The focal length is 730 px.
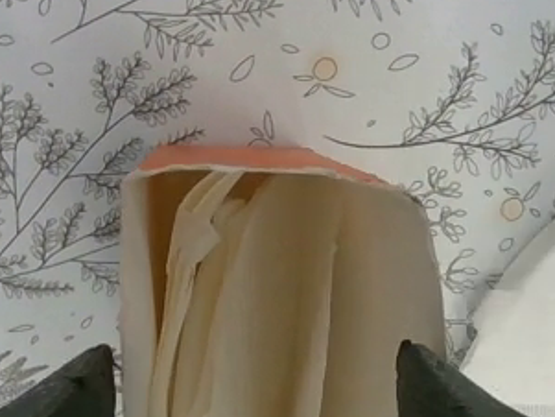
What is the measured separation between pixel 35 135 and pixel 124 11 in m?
0.052

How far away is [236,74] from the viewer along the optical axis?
0.260 m

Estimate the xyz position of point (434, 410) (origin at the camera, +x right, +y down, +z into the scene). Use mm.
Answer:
(26, 33, 117)

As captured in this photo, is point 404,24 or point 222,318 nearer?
point 222,318

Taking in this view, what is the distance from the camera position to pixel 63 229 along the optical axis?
0.848ft

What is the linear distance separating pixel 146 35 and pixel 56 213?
7.0 centimetres

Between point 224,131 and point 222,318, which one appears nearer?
point 222,318

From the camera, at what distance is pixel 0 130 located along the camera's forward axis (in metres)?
0.251

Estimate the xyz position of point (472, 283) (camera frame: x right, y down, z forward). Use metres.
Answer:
(0.076, 0.029, 0.281)

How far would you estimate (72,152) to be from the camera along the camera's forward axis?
255 millimetres

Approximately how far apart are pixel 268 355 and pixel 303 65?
0.401 ft

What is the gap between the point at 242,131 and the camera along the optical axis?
0.862 ft

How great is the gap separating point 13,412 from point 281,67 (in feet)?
0.596

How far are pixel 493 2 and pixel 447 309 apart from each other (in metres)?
0.115

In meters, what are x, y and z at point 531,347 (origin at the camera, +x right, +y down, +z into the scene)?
(0.102, 0.056, 0.288)

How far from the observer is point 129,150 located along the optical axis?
0.258 m

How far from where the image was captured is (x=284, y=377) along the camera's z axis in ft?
0.586

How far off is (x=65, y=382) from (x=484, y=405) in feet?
0.221

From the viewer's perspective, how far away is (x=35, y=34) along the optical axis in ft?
0.817

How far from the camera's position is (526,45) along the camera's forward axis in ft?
0.892

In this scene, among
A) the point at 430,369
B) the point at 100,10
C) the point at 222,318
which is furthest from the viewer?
the point at 100,10

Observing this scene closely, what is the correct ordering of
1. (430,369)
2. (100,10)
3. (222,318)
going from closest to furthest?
(430,369)
(222,318)
(100,10)

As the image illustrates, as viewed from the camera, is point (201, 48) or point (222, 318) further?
point (201, 48)
